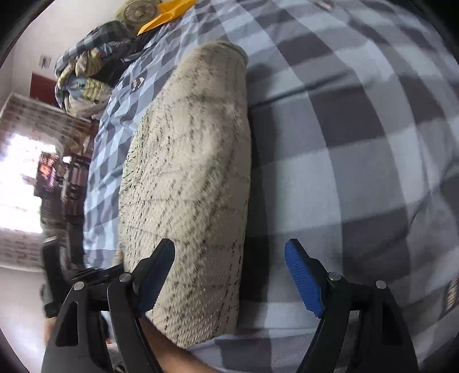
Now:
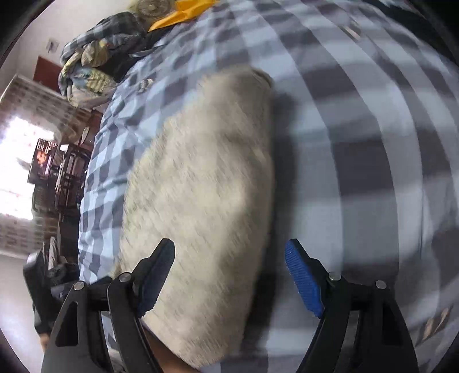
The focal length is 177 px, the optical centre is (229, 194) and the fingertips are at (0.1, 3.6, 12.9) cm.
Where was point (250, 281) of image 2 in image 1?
[237, 238]
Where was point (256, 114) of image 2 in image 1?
[227, 77]
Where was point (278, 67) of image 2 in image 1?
[255, 44]
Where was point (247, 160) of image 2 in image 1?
[218, 116]
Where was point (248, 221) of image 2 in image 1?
[222, 169]
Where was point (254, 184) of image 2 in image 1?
[227, 136]
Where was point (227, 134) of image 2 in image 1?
[197, 96]
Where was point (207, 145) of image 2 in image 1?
[181, 109]
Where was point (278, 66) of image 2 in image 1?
[255, 44]
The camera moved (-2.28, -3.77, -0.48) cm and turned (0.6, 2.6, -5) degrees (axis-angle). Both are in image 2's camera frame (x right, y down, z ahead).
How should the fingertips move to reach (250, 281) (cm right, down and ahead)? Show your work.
Same point in image 1: (237, 238)
Lens distortion: too large to triangulate
Depth by eye ≈ 14.1 cm
Right of the camera ≈ 1.8 cm
Down from the camera ≈ 7.6 cm
From the fingertips = (right, down, depth) - fingertips = (1.8, 7.6, 14.1) - (0.1, 3.6, 12.9) = (1.7, 4.0, 1.2) cm
Would the fingertips close on that exact spot? no
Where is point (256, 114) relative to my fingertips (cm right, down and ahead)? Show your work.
Same point in image 1: (227, 77)
Lens distortion: too large to triangulate
Depth by eye ≈ 16.4 cm
Right of the camera ≈ 2.7 cm
Down from the camera ≈ -8.1 cm
From the fingertips = (right, down, depth) - fingertips = (2.7, -8.1, 16.4) - (0.1, 3.6, 12.9) = (2.6, -11.7, 3.5) cm
Would the fingertips close on that exact spot? no
